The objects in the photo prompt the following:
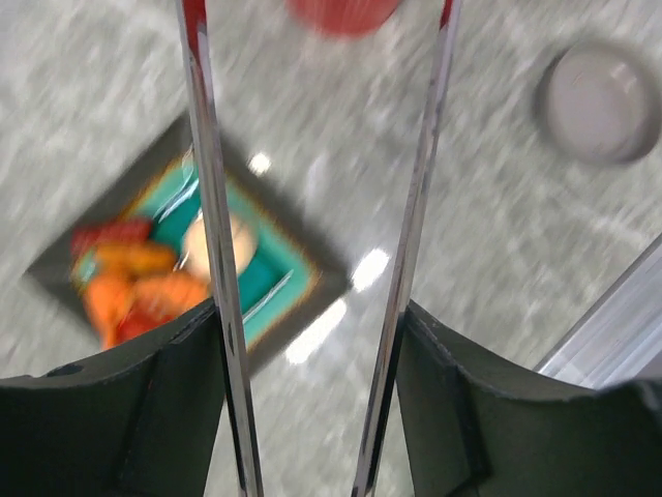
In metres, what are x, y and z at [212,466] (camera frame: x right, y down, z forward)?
(-0.124, 0.228, 0.426)

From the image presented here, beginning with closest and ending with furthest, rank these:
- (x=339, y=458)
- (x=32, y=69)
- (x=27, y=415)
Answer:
1. (x=27, y=415)
2. (x=32, y=69)
3. (x=339, y=458)

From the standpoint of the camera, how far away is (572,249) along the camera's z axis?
39.7 cm

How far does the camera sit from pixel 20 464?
0.05 m

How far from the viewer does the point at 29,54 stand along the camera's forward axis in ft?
1.08

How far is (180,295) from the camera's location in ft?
1.11

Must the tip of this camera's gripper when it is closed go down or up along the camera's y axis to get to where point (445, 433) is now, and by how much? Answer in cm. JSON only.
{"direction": "down", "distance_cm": 1.8}

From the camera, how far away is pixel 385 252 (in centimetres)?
38.5

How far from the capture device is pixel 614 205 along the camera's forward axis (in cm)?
38.9

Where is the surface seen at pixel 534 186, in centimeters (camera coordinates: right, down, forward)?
(19.4, -6.1, 38.0)

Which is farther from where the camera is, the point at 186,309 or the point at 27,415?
the point at 186,309

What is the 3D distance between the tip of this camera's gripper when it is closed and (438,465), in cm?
7.6

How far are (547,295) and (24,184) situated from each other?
502 millimetres

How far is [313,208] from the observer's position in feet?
1.22

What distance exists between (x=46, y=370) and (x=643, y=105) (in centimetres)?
61.0

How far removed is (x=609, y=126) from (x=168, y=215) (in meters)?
0.40

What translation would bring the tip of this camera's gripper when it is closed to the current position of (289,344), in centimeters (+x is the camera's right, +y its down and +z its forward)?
(-3.2, 6.9, 22.8)

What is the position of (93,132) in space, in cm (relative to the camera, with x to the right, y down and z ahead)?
(-20.3, -10.3, 34.6)

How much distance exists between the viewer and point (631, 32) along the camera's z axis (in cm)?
35.5

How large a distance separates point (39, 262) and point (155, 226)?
0.10m

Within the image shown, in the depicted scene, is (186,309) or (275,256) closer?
(186,309)

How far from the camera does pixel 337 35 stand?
33.7cm

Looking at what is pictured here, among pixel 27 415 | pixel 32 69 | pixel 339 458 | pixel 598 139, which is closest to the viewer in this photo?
pixel 27 415

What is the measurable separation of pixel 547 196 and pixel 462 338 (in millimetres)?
341

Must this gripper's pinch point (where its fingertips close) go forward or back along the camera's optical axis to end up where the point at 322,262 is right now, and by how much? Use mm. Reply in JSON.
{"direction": "forward", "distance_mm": 214}

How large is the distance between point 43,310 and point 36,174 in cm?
12.6

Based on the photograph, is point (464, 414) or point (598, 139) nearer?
point (464, 414)
